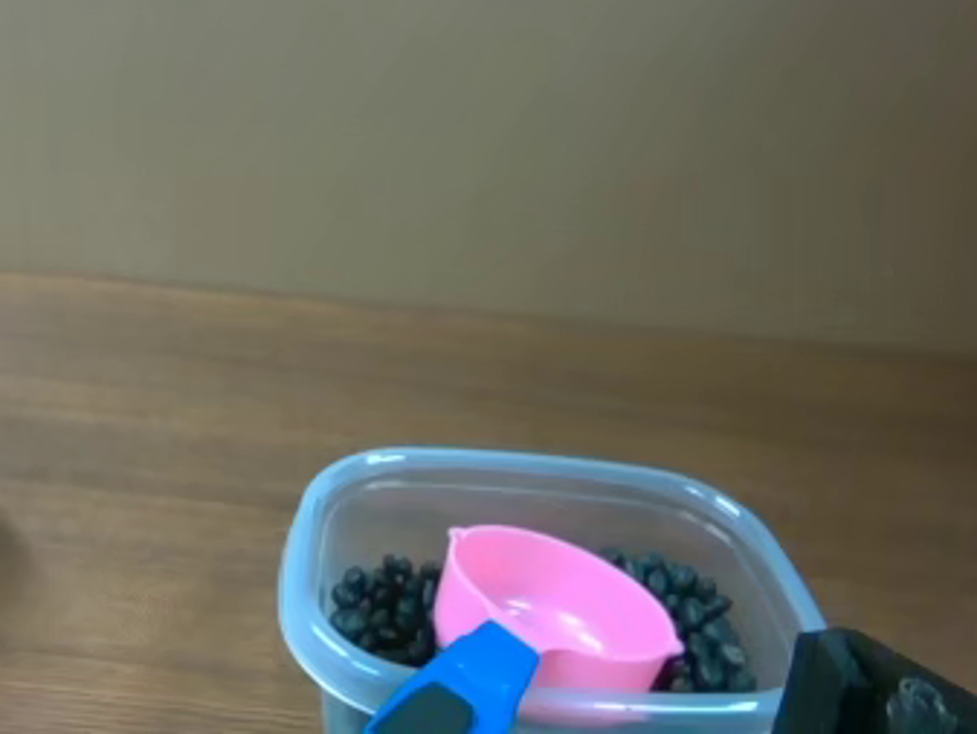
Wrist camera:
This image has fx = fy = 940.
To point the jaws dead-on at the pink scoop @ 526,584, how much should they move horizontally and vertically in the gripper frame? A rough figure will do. Right 6 centimeters, down 15 centimeters
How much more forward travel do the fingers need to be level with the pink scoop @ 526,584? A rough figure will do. 19 centimeters
